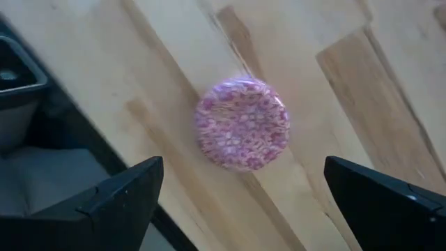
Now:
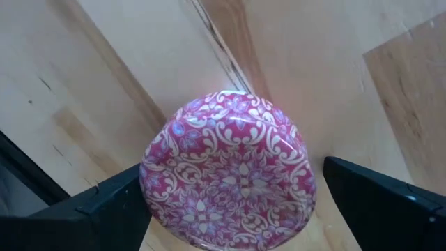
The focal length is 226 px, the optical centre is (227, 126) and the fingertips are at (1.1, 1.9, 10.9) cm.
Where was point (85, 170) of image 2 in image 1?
[140, 142]
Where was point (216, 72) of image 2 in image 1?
[232, 69]
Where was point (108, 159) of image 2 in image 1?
[158, 131]
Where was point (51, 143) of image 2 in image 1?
[121, 123]
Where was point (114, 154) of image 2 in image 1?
[163, 127]
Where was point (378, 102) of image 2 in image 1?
[326, 81]
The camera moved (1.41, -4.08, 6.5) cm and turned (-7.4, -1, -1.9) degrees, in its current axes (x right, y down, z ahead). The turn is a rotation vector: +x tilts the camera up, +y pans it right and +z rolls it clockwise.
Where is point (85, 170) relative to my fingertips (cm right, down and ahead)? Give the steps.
In image 1: (140, 142)
Lens distortion: small
With the camera's turn undone = (140, 142) rotated by (7.4, 1, 1.9) degrees = (145, 110)
Disparity in x = 145 − 85 = 60 px
Pixels from centre = 145 − 227 = -82 px
Depth = (focal length × move right − pixels from centre × move ahead) / disparity = (226 × 1.41 − (-82) × 6.5) / 60 = (318.66 − (-533)) / 60 = 851.66 / 60 = 14.2 cm
Right of the camera = (x − centre x) × depth / focal length = (85 − 227) × 14.2 / 226 = -8.9 cm
Down from the camera = (y − centre y) × depth / focal length = (170 − 126) × 14.2 / 226 = 2.8 cm
From the fingertips = (right, down, depth) − fingertips = (-8.9, 2.8, 14.2) − (1.1, 1.9, 10.9) = (-10.0, 0.9, 3.3) cm
Is that point where the fingertips would close? no
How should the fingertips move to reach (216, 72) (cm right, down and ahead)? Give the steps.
In image 1: (232, 69)
Lens distortion: small
With the camera's turn undone = (232, 69) rotated by (7.4, 1, 1.9) degrees = (239, 37)
Disparity in y = 37 − 72 = -35 px
Pixels from centre = 37 − 126 = -89 px
Depth = (focal length × move down − pixels from centre × move ahead) / disparity = (226 × (-4.08) − (-89) × 6.5) / (-35) = (-922.08 − (-578.5)) / (-35) = -343.58 / (-35) = 9.8 cm
Right of the camera = (x − centre x) × depth / focal length = (216 − 227) × 9.8 / 226 = -0.5 cm
Down from the camera = (y − centre y) × depth / focal length = (72 − 126) × 9.8 / 226 = -2.3 cm
From the fingertips = (right, down, depth) − fingertips = (-0.5, -2.3, 9.8) − (1.1, 1.9, 10.9) = (-1.6, -4.2, -1.1) cm
Is that point where the fingertips would close? no
